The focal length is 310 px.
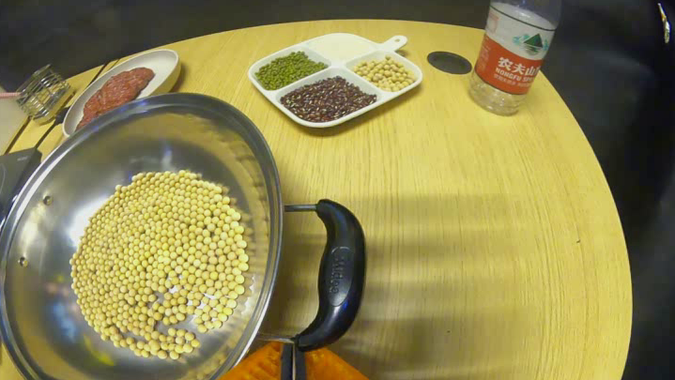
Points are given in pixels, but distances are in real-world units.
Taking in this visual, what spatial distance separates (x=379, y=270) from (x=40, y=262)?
30.6cm

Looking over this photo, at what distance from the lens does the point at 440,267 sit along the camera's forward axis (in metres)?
0.188

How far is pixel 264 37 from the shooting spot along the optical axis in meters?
0.402

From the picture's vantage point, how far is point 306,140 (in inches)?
10.35

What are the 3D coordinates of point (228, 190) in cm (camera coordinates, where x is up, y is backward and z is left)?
(0.0, -22.2, 8.4)

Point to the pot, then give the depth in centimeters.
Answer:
(69, 358), 12.5 centimeters

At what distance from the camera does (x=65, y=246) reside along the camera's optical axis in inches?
7.70

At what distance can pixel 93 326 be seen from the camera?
160 millimetres

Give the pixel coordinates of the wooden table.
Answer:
[491,246]

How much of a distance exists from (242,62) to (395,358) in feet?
1.336

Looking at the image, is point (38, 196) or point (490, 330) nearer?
point (490, 330)

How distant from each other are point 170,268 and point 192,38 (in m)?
0.482

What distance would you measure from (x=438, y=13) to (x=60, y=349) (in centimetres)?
67.0

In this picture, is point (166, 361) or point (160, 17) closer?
point (166, 361)

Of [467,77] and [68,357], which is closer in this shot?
[68,357]

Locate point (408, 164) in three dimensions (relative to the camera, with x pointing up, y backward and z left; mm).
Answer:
(24, -239, -58)

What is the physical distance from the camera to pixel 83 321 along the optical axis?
161 millimetres

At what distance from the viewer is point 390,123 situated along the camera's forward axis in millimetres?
267

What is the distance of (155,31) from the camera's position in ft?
1.393
